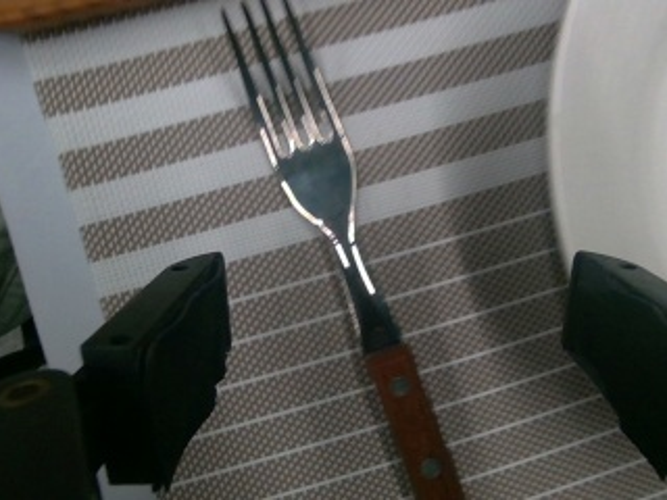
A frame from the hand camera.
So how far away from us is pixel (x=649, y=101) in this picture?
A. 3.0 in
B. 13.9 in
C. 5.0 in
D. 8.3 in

C.

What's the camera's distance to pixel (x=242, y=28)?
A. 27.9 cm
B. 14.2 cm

B.

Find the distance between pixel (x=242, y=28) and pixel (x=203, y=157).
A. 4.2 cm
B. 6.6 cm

A.

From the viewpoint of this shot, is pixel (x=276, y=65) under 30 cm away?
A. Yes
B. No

A.

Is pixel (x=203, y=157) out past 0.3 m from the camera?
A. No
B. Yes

A.

